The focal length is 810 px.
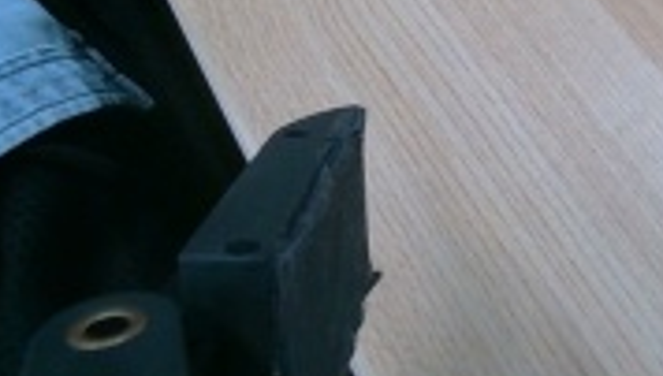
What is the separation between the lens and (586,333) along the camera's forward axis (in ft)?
0.456

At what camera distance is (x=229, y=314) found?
6.5 centimetres

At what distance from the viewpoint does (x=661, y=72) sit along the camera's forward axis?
0.520 ft

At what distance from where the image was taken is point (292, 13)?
0.611 feet

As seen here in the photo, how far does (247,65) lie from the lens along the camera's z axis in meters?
0.182

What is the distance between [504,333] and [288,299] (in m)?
0.086

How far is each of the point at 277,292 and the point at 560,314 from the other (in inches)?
3.60

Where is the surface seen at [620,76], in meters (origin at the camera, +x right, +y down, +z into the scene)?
(0.060, -0.023, 0.160)

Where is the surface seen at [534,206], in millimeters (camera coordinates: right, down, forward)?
(39, 4, 152)

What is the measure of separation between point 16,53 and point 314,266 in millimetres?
209

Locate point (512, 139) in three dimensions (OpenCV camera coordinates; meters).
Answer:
(0.036, -0.010, 0.160)

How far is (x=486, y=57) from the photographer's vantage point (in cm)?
17.0

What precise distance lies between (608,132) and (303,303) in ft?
0.345

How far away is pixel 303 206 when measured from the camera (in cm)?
7.1

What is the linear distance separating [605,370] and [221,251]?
0.094 m

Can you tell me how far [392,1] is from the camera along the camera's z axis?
0.597 feet

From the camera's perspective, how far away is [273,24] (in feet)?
0.611

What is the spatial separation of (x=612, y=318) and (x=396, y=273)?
1.58 inches
